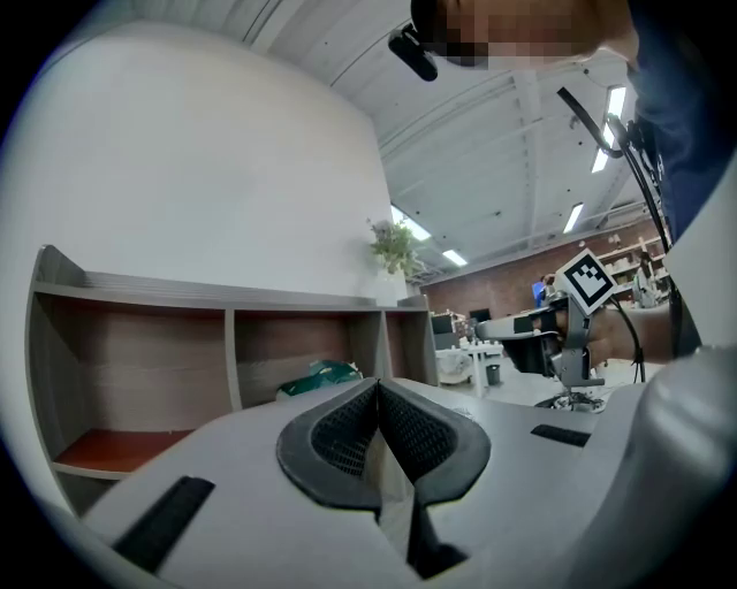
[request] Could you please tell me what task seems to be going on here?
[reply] A person seems to be using a gripper to reach toward or place a green package in a shelf unit.
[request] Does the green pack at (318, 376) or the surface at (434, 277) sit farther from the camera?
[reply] The surface at (434, 277).
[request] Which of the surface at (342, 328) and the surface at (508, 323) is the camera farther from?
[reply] The surface at (342, 328).
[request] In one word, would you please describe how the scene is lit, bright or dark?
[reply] Bright
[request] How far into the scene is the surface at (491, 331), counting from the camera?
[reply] 206 millimetres.
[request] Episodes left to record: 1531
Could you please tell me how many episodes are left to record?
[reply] 1531 episodes
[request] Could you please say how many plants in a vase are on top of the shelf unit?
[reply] There is one plant in a vase on top of the shelf unit.
